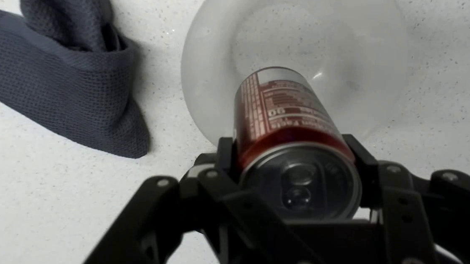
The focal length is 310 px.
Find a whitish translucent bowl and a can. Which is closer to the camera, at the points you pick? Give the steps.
Whitish translucent bowl: pixel (205, 57), depth ≈ 27.6 cm
Can: pixel (285, 102), depth ≈ 14.9 cm
Comparison: 14.9 < 27.6
Closer: can
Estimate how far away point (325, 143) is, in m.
0.124
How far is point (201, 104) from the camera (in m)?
0.291
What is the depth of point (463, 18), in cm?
32.5
